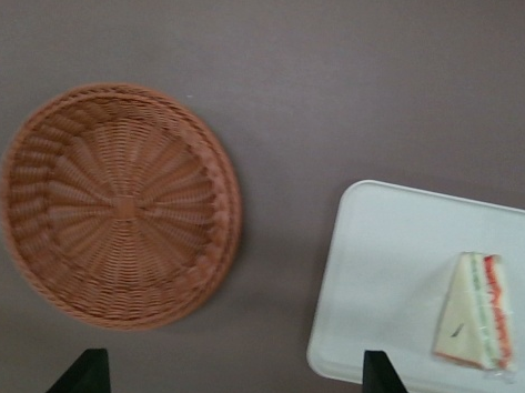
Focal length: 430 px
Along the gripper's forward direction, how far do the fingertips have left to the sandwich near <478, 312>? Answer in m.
About 0.313m, forward only.

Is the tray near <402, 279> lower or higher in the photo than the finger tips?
The tray near <402, 279> is higher in the photo.

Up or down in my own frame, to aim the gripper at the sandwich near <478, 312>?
The gripper should go down.

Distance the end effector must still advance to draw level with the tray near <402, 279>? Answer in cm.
Something like 37.7cm.

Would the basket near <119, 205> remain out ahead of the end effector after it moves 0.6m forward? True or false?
false

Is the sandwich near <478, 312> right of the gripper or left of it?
Right, judging by the image.

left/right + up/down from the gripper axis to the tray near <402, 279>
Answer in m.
The gripper should go 0.182m right and 0.092m down.

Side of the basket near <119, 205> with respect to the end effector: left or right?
Should be left.

